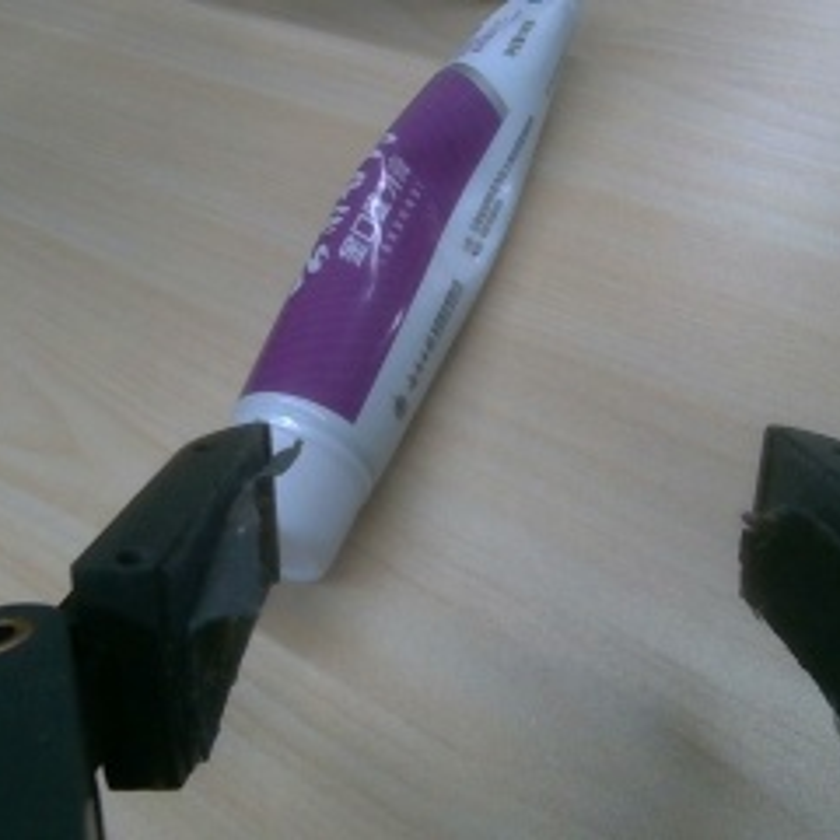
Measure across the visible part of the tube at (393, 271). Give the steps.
Real span ≈ 3.4 cm
Edges: (324, 235), (467, 309)
Apparent span = √((467 − 324)² + (309 − 235)²) = 161 px
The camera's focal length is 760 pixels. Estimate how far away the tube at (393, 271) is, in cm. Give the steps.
Distance from the camera = focal length × real span ÷ apparent span = 760 × 3.4 ÷ 161 = 16.0 cm
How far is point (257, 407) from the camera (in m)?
0.133
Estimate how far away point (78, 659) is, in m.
0.065
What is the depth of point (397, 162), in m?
0.174
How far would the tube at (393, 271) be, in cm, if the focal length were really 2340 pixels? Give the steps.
Distance from the camera = focal length × real span ÷ apparent span = 2340 × 3.4 ÷ 161 = 49.4 cm
